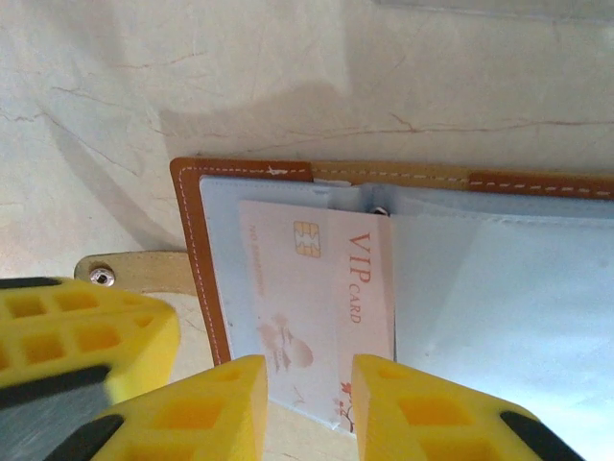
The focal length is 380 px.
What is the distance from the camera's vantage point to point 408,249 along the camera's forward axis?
0.100 metres

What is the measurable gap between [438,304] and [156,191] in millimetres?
117

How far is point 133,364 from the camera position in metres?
0.094

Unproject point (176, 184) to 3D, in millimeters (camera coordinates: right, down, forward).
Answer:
(-47, -17, 140)

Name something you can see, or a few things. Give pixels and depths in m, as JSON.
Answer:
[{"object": "pale credit card", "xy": [318, 288], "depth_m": 0.121}]

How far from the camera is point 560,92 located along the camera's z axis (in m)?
0.081

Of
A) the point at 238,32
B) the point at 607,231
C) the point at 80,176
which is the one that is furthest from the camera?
the point at 80,176

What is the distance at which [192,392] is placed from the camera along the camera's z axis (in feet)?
0.234

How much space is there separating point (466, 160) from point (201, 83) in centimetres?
8.6

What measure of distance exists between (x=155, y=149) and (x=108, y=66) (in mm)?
35

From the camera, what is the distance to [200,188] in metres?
0.133

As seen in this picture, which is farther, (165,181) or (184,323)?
(184,323)

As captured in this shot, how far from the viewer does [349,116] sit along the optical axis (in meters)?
0.105

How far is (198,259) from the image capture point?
150mm

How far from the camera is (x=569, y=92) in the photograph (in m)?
0.080

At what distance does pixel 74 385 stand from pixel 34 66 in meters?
0.149

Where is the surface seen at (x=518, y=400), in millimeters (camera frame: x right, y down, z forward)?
(62, 48, 107)
